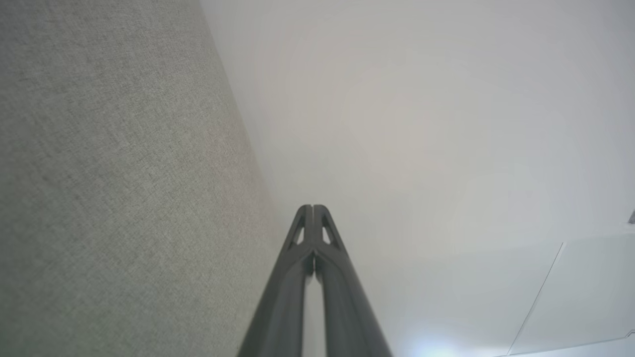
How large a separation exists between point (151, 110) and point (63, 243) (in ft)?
0.394

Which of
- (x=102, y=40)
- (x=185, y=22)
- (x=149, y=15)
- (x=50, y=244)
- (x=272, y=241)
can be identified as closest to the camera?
(x=50, y=244)

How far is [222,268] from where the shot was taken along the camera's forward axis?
262 mm

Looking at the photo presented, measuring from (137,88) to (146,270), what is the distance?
0.463 ft

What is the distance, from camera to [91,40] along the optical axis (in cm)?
15.2

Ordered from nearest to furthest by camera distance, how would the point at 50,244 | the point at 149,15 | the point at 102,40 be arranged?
1. the point at 50,244
2. the point at 102,40
3. the point at 149,15

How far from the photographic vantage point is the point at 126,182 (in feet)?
0.539

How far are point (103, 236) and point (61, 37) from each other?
0.123m

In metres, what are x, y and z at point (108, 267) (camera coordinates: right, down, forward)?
(-0.129, 0.048, 0.144)

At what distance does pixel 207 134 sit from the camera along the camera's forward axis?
0.282 meters

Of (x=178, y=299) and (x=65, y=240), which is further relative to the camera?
(x=178, y=299)

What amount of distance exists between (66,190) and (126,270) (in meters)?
0.061

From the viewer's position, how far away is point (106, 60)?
0.162 metres

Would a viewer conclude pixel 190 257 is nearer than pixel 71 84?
No

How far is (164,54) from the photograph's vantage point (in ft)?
0.745

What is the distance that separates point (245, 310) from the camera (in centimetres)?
29.2

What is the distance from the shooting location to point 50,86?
125mm

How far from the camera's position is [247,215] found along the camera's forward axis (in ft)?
1.166

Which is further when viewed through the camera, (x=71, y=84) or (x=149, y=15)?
(x=149, y=15)

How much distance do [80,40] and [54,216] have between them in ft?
0.372

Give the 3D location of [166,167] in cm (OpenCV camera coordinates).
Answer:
(-12.9, -1.8, 20.4)

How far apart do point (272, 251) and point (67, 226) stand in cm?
32.4

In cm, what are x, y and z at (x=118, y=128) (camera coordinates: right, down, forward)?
(-13.9, -4.3, 16.4)
